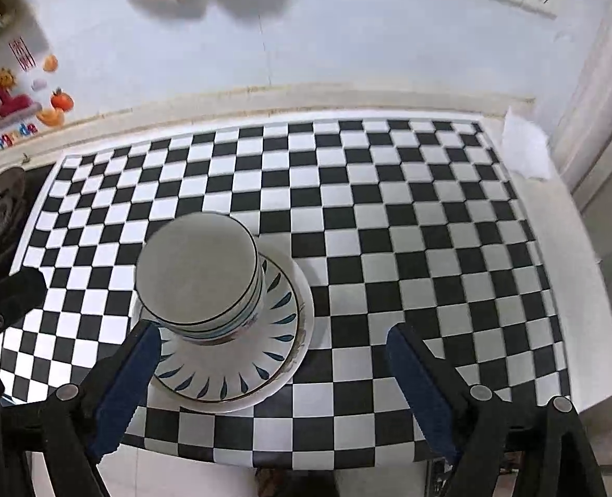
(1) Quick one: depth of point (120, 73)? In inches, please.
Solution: 17.4 in.
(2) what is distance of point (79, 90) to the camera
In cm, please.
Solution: 45.2 cm.
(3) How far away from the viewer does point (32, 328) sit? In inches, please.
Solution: 13.6 in.
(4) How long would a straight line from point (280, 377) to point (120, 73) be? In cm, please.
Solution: 55.8 cm.
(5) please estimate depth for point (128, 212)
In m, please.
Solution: 0.442 m.
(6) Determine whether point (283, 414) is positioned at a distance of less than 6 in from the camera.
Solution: No.
